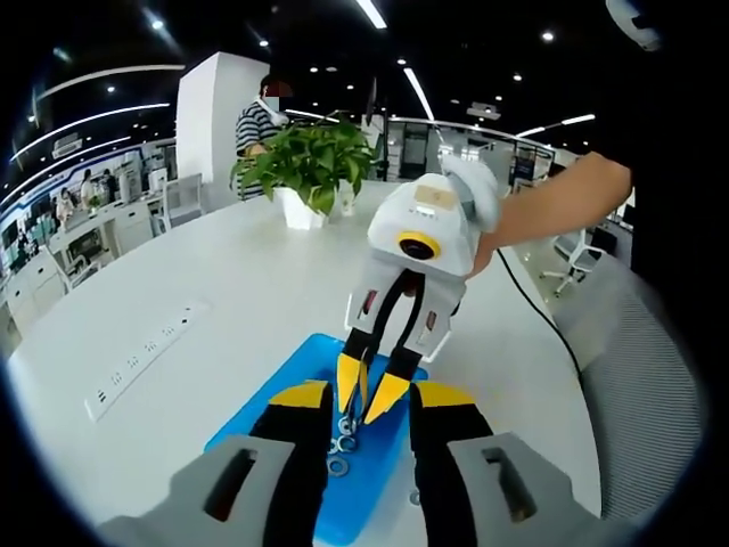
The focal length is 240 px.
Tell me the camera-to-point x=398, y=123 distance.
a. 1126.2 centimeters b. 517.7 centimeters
b
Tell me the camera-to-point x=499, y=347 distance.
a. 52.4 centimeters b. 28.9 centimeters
b
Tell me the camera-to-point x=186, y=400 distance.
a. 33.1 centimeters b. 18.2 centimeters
b
